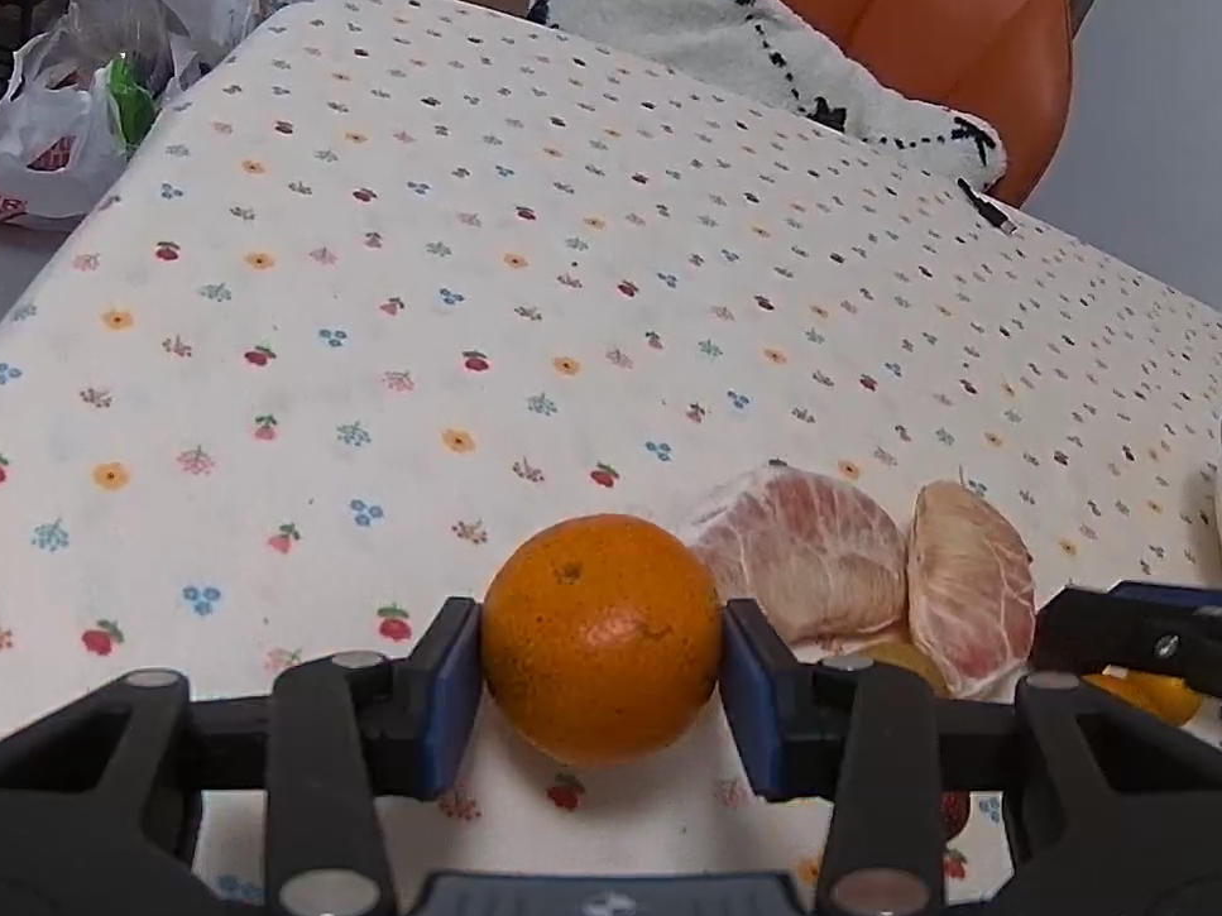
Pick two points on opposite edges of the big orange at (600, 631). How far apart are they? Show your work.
Real size ~ 3.9 cm
Edge pixels: (584, 517), (619, 762)
Apparent size = sqrt((619 - 584)**2 + (762 - 517)**2) = 247 px
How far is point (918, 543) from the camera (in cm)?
23.0
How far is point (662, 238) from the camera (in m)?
0.34
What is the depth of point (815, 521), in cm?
22.0
